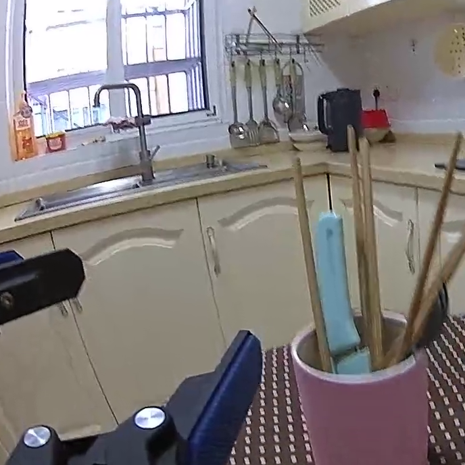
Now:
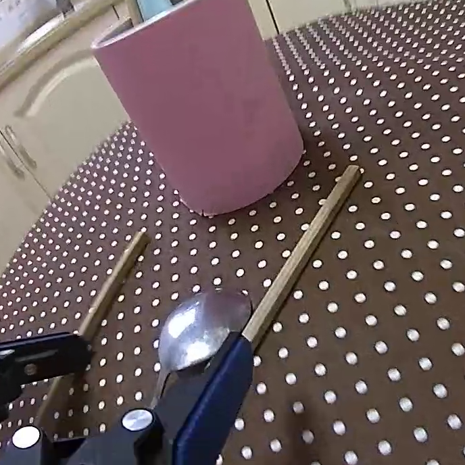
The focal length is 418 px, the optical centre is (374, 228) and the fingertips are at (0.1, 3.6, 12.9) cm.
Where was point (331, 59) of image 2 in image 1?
[441, 375]
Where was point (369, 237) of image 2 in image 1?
out of view
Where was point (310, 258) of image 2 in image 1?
out of view
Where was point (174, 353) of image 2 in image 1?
out of view
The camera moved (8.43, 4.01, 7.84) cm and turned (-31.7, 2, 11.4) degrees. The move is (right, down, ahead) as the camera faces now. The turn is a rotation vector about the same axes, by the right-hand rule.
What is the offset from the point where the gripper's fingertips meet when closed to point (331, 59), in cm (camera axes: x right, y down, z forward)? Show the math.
Match in image 1: (441, 375)
Lens distortion: too large to triangulate
Estimated depth: about 30.1 cm
Right of the camera: about -3.3 cm
Down from the camera: about -12.9 cm
Offset = (right, down, depth) - fingertips = (-3.3, -12.9, 30.1) - (0.1, 3.6, 12.9) = (-3.4, -16.5, 17.2) cm
Would closing now pinch that exact spot? no
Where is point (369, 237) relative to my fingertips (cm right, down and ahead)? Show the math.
Match in image 1: out of view, so can't triangulate
Estimated depth: about 17.7 cm
Right of the camera = (x - centre x) * depth / focal length = (369 - 374) * 17.7 / 418 = -0.2 cm
Down from the camera = (y - centre y) * depth / focal length = (237 - 228) * 17.7 / 418 = 0.4 cm
Offset = (right, down, depth) - fingertips = (-0.2, 0.4, 17.7) - (0.1, 3.6, 12.9) = (-0.3, -3.2, 4.8) cm
Would closing now pinch that exact spot? no
